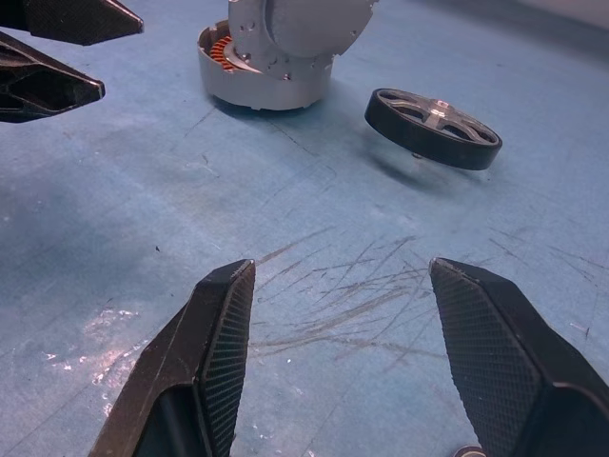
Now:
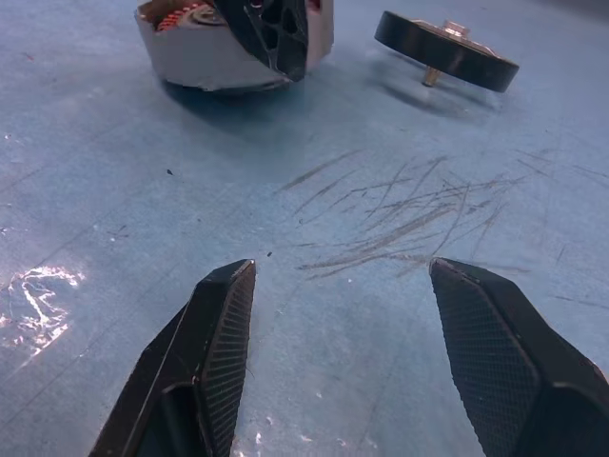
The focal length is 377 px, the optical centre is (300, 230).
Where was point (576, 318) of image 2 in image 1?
hidden
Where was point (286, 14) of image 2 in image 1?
moved
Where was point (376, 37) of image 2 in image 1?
[365, 116]
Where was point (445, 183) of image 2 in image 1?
[406, 264]
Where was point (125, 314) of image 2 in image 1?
[96, 378]
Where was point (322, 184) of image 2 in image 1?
[286, 263]
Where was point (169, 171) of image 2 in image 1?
[157, 248]
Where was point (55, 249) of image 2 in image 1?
[55, 317]
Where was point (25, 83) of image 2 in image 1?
[59, 161]
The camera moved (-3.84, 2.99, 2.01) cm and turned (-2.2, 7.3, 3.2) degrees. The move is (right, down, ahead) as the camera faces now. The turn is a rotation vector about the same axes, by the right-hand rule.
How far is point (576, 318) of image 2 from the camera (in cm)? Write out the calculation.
Same point in image 1: hidden, so can't triangulate
Depth ≈ 13.8 cm
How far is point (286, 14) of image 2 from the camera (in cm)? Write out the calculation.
Same point in image 1: it moved, so can't triangulate
Depth ≈ 15.3 cm
